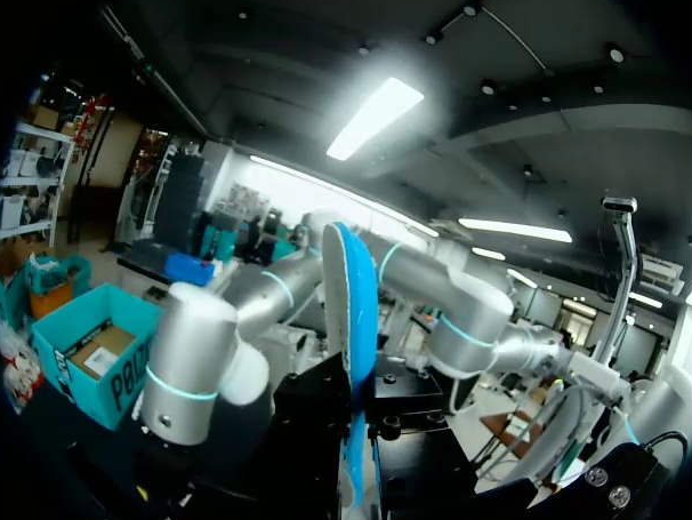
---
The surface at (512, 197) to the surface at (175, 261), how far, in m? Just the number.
4.67
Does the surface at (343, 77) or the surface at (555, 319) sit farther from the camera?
surface at (555, 319)
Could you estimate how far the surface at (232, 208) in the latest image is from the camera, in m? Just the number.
5.75
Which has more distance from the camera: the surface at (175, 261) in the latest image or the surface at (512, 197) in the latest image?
surface at (512, 197) in the latest image
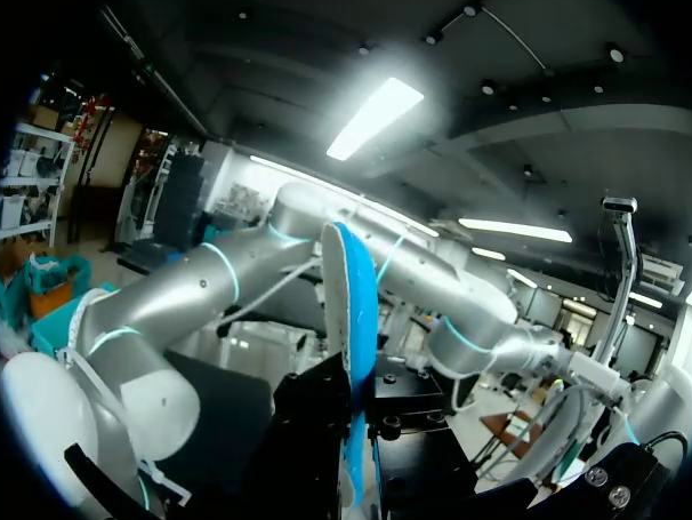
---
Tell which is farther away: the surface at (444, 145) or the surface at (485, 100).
surface at (444, 145)
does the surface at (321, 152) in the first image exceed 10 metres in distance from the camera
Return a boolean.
false
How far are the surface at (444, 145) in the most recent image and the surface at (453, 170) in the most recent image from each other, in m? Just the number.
1.38
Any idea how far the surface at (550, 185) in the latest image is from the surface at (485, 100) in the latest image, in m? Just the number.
2.17
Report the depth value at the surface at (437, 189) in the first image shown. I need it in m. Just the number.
5.37
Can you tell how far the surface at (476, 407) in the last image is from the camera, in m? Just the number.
2.24
